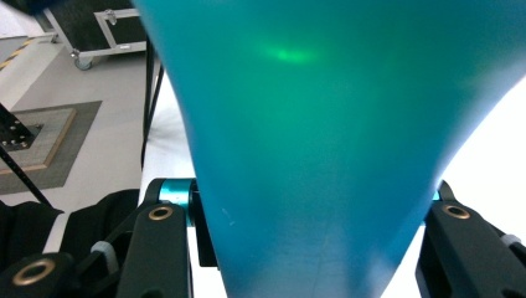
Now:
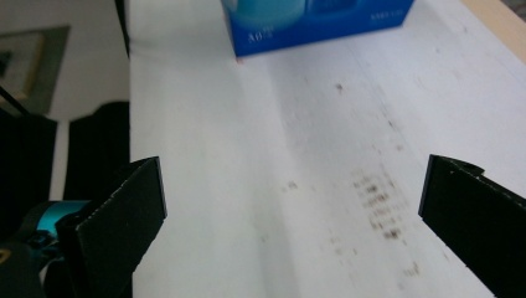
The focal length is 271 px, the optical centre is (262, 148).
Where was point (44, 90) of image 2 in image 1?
[64, 160]
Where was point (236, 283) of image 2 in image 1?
out of view
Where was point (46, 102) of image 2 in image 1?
[64, 174]
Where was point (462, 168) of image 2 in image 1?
on the gripper
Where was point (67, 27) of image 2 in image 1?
[99, 103]
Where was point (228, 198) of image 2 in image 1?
out of view
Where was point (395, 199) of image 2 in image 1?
out of view
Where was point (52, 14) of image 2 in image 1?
[88, 91]
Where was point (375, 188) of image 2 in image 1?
out of view
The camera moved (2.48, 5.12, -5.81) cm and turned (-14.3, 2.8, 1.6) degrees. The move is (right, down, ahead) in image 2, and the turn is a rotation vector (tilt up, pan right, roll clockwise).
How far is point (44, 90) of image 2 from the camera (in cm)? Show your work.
Match in image 1: (64, 160)
Lens distortion: small
With the camera's turn undone = (64, 160) rotated by (14.3, -2.8, -1.6) degrees = (38, 97)
Disparity in y = 97 − 90 = 7 px, too small to triangulate
Depth by eye ≈ 128.2 cm
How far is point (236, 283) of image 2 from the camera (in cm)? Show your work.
Match in image 1: out of view, so can't triangulate
Depth by eye ≈ 23.4 cm
